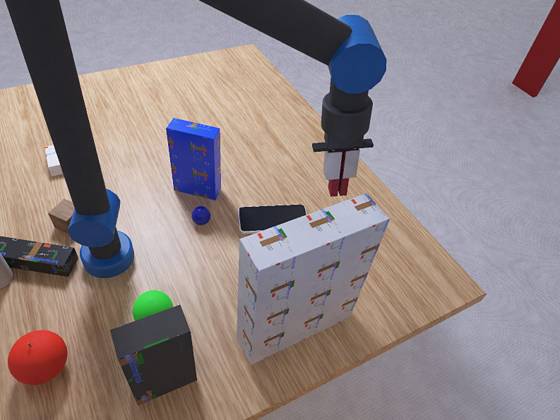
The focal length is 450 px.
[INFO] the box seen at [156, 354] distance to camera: 0.593 m
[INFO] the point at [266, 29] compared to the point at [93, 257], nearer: the point at [266, 29]
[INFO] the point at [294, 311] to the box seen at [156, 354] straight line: 0.207 m
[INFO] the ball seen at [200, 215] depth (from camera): 0.902 m
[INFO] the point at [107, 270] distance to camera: 0.807 m
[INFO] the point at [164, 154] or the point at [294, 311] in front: the point at [294, 311]
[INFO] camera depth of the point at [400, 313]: 0.830 m
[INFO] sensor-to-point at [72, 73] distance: 0.556 m
